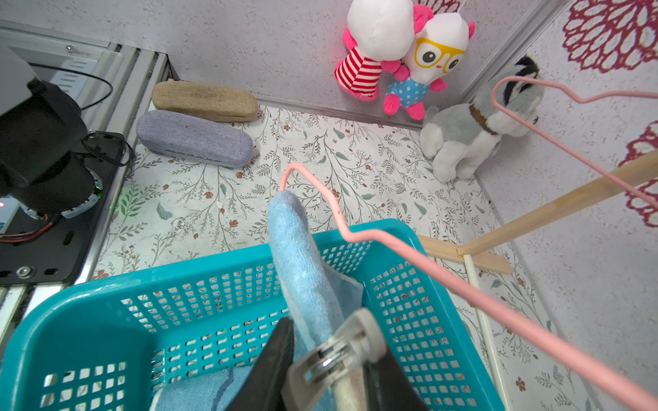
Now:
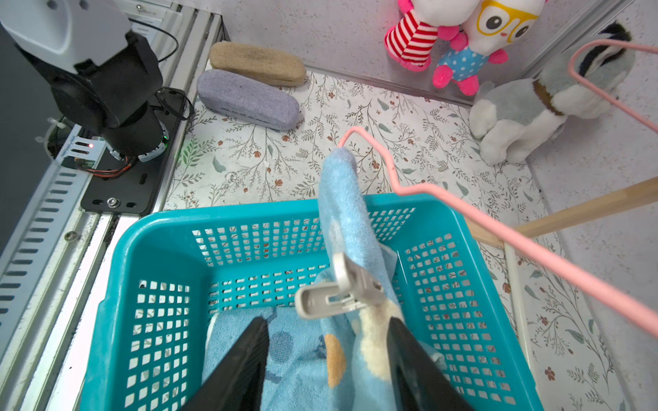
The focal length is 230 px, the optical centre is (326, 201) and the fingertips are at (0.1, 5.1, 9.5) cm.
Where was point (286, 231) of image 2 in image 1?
[238, 281]
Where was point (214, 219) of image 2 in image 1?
[147, 284]
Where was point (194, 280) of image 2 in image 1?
[132, 353]
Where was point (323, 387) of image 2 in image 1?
out of view
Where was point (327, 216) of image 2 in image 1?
[280, 268]
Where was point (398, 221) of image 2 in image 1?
[358, 252]
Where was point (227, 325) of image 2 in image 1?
[172, 403]
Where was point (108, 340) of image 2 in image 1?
out of view
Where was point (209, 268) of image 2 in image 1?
[151, 335]
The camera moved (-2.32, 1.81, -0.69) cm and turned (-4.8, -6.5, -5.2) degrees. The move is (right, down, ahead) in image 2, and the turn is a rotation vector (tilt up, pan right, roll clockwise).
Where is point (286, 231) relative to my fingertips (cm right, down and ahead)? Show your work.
Same point in image 1: (238, 281)
Lens distortion: small
With the camera's turn undone = (238, 281) rotated by (4.8, 6.5, 5.2) degrees = (263, 251)
Shift in x = 263 - 286 = -23 px
Pixels from centre = 263 - 326 = -63 px
Depth = (focal length * move right - pixels from centre * move ahead) / shift = (230 * (-2.32) - (-63) * (-0.69)) / (-23) = (-533.6 - 43.47) / (-23) = -577.07 / (-23) = 25.1 cm
Right of the camera ~ -4.4 cm
Down from the camera ~ 3.1 cm
From the fingertips = (right, down, depth) - fingertips = (-4.4, 3.1, 25.1) - (0.1, 5.1, 9.5) = (-4.5, -2.0, 15.6) cm
Between the fingers? no
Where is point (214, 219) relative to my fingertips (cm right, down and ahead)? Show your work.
Same point in image 1: (147, 284)
Lens distortion: small
With the camera's turn undone = (147, 284) rotated by (4.8, 6.5, 5.2) degrees = (184, 244)
Shift in x = 184 - 214 = -30 px
Pixels from centre = 184 - 326 = -142 px
Depth = (focal length * move right - pixels from centre * move ahead) / shift = (230 * (-2.32) - (-142) * (-0.69)) / (-30) = (-533.6 - 97.98) / (-30) = -631.58 / (-30) = 21.1 cm
Right of the camera = (x - centre x) * depth / focal length = (214 - 326) * 21.1 / 230 = -10.3 cm
Down from the camera = (y - centre y) * depth / focal length = (219 - 201) * 21.1 / 230 = 1.7 cm
From the fingertips = (right, down, depth) - fingertips = (-10.3, 1.7, 21.1) - (0.1, 5.1, 9.5) = (-10.4, -3.4, 11.6) cm
Between the fingers? no
